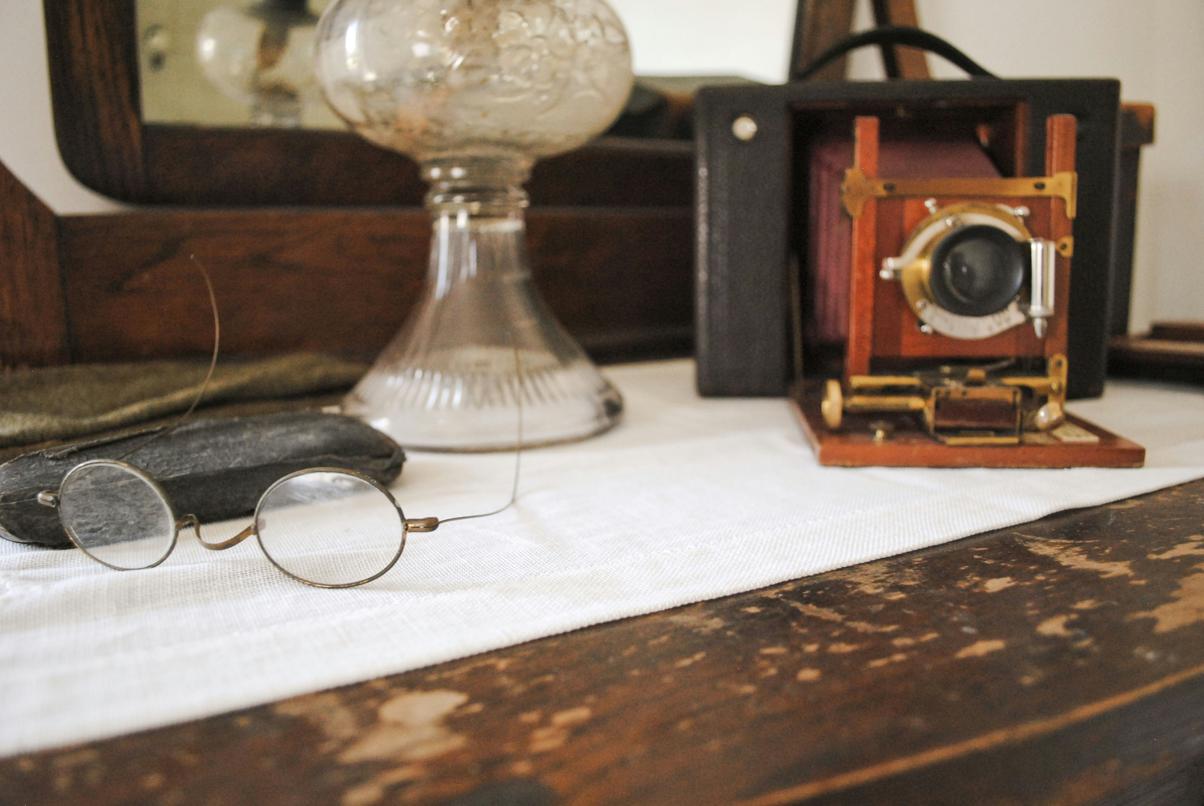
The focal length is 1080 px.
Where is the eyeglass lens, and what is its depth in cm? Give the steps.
Location: (329, 528)
Opposite edges: (255, 516), (404, 541)
Span in pixels = √((404 − 255)² + (541 − 516)²) = 151 px
Real span ≈ 4.4 cm
Depth = focal length × real span ÷ span in pixels = 1080 × 4.4 ÷ 151 = 31.5 cm
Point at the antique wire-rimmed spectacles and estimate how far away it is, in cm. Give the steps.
Location: (280, 525)
Opposite edges: (37, 497), (507, 507)
Span in pixels = √((507 − 37)² + (507 − 497)²) = 470 px
Real span ≈ 12.9 cm
Depth = focal length × real span ÷ span in pixels = 1080 × 12.9 ÷ 470 = 29.6 cm
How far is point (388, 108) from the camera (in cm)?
38.7
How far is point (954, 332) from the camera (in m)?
0.395
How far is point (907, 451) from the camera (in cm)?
37.2
